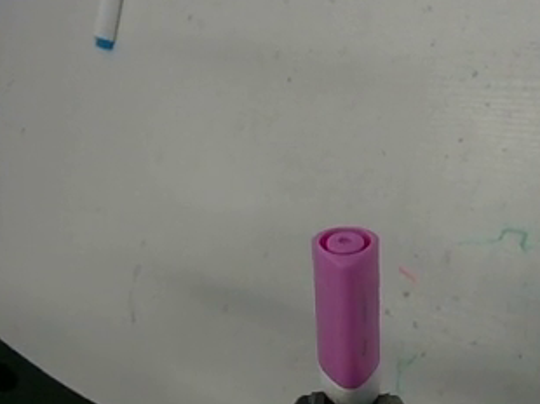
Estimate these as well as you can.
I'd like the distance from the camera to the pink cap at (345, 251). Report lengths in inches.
Roughly 4.7 inches

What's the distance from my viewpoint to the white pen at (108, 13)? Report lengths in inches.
Roughly 18.9 inches

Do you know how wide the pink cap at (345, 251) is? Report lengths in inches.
Roughly 0.4 inches

